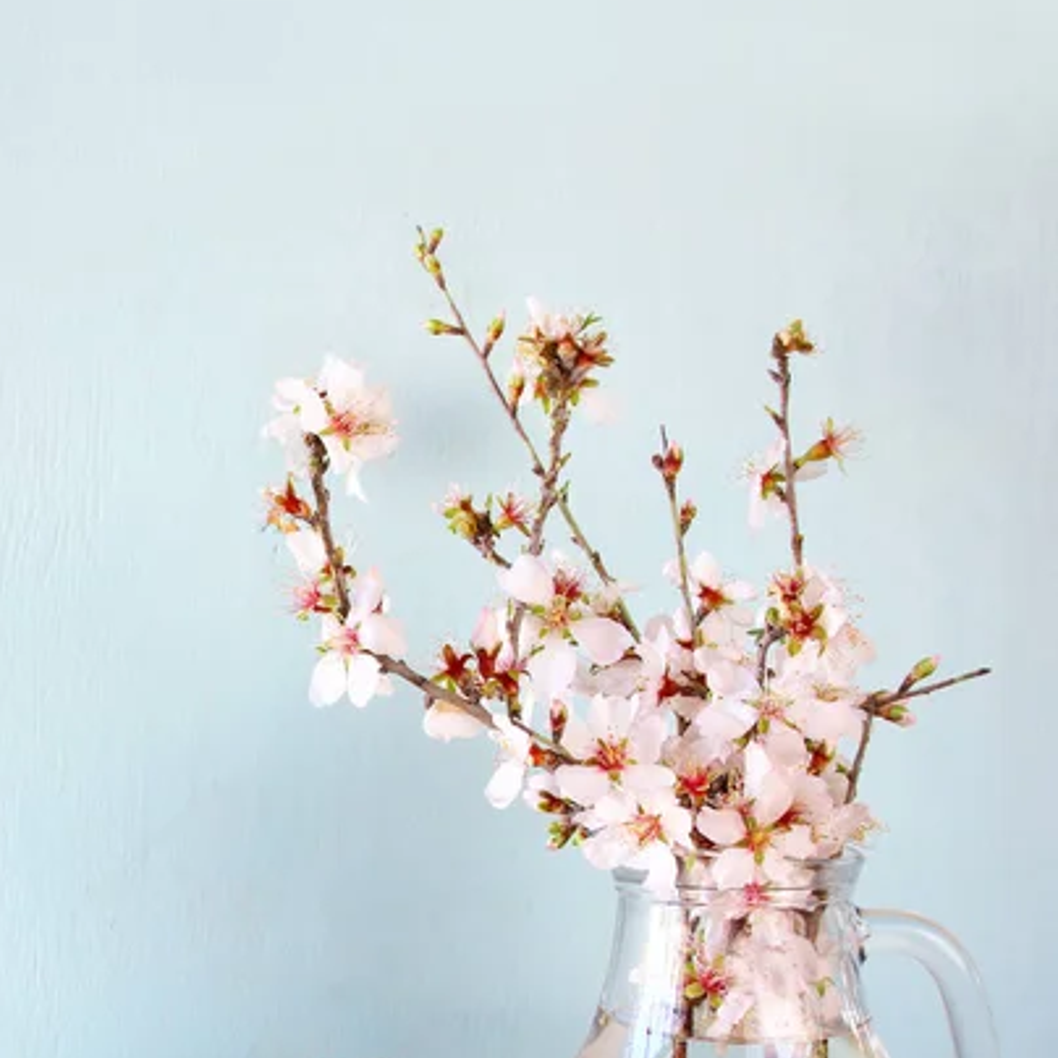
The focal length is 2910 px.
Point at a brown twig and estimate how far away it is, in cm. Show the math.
Pixel: (525, 436)
Opposite edges: (420, 231), (635, 635)
Size in the image = √((635 − 420)² + (635 − 231)²) = 458 px
Real size ≈ 14.8 cm
Distance from the camera = focal length × real size ÷ size in the image = 2910 × 14.8 ÷ 458 = 94.0 cm
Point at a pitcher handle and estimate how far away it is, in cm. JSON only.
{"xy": [962, 1035], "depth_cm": 97.0}
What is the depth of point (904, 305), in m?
1.113
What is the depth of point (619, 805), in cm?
88.6
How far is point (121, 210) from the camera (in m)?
1.098
